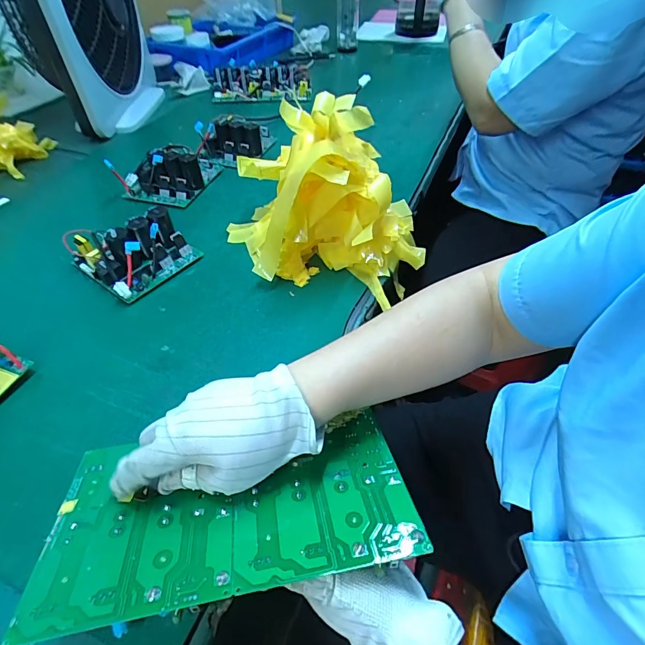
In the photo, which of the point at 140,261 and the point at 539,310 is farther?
the point at 140,261

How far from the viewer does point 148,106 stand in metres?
0.998

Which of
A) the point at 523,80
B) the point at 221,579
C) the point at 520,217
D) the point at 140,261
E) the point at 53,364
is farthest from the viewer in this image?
the point at 520,217

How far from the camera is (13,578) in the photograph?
296mm

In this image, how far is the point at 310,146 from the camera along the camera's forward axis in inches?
17.22

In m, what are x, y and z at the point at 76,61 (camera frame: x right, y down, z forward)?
(-0.458, -0.486, 0.731)

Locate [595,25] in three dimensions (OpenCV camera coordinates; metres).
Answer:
(0.376, -0.409, 0.541)

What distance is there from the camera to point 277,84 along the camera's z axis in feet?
3.300

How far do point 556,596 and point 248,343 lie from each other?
0.343 metres

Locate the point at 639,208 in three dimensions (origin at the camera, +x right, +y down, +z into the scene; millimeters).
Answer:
(193, -69, 239)

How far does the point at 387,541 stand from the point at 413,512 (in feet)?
0.093

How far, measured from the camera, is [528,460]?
1.233ft

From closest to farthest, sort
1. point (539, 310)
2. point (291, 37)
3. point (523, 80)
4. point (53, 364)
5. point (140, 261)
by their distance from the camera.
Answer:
1. point (539, 310)
2. point (53, 364)
3. point (140, 261)
4. point (523, 80)
5. point (291, 37)

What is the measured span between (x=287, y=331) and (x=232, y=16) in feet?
4.436

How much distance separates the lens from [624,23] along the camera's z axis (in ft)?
1.790

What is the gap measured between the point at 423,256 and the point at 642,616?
1.378 feet

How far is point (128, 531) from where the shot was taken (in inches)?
10.23

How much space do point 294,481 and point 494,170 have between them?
2.671ft

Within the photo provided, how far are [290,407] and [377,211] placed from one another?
0.992 ft

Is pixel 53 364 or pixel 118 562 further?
pixel 53 364

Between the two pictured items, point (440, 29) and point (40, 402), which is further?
point (440, 29)

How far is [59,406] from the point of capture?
0.397 metres

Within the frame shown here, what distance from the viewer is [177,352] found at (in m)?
0.438
